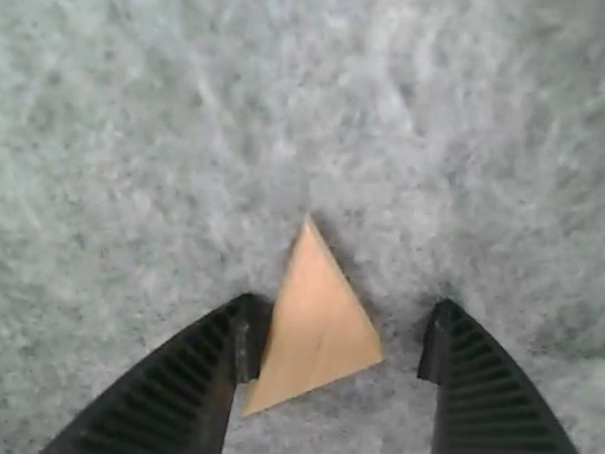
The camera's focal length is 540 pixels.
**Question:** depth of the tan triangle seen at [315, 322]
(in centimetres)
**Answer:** 11.1 centimetres

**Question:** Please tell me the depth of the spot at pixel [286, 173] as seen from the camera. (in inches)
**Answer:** 4.0 inches

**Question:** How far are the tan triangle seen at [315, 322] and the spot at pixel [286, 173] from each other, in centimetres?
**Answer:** 3.1 centimetres

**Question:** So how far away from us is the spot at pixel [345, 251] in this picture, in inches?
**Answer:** 4.3 inches

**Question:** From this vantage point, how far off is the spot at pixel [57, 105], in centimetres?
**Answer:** 9.5 centimetres

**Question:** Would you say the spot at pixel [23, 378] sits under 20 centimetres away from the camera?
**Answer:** yes

